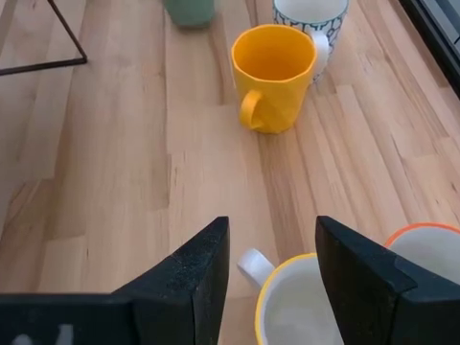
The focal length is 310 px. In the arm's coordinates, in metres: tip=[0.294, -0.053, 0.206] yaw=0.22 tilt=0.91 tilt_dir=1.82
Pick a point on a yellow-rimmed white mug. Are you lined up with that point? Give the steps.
Yellow-rimmed white mug: at (302, 302)
Where the gripper would land if lowered straight down: (271, 289)
Offset right in the picture ≈ 0.025 m
Offset up in the picture ≈ -0.001 m
Picture right, in the arm's axes = (cos(yaw), sin(yaw)) = (cos(0.22), sin(0.22)) = (0.976, 0.218)
Picture up, in the arm's axes = (-sin(yaw), cos(yaw)) = (-0.218, 0.976)
Move = offset right × picture right + offset up × picture up = 0.025 × (0.976, 0.218) + (-0.001) × (-0.218, 0.976) = (0.025, 0.004) m
Goal = tip + move = (0.294, -0.053) + (0.025, 0.004) = (0.319, -0.049) m
Length of the move = √(0.025² + 0.004²) = 0.025 m
Lined up (within 0.02 m)? 0.025 ≥ 0.02, so no
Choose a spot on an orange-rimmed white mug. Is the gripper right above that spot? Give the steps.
Orange-rimmed white mug: at (441, 264)
Where the gripper would land if lowered straight down: (271, 289)
Offset right in the picture ≈ 0.129 m
Offset up in the picture ≈ 0.021 m
Picture right, in the arm's axes = (cos(yaw), sin(yaw)) = (cos(0.22), sin(0.22)) = (0.976, 0.218)
Picture up, in the arm's axes = (-sin(yaw), cos(yaw)) = (-0.218, 0.976)
Move = offset right × picture right + offset up × picture up = 0.129 × (0.976, 0.218) + 0.021 × (-0.218, 0.976) = (0.121, 0.049) m
Goal = tip + move = (0.294, -0.053) + (0.121, 0.049) = (0.415, -0.004) m
Length of the move = √(0.121² + 0.049²) = 0.131 m
Lined up (within 0.02 m)? 0.131 ≥ 0.02, so no
